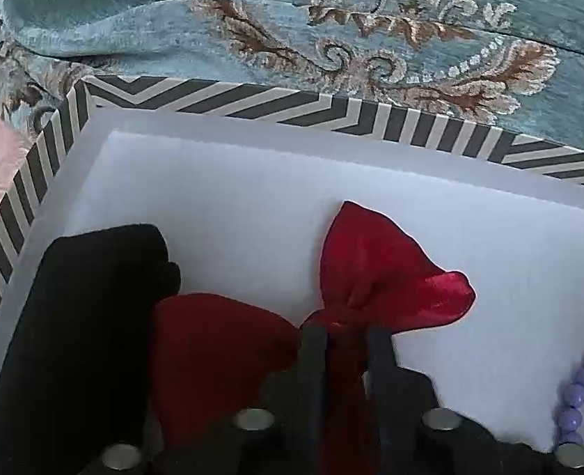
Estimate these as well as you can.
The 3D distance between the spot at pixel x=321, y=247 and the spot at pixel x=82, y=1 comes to 0.196 meters.
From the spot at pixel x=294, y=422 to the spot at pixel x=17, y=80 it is 0.229 meters.
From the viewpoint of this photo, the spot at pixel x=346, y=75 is 0.196 meters away.
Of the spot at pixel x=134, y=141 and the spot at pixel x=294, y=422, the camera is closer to the spot at pixel x=294, y=422.
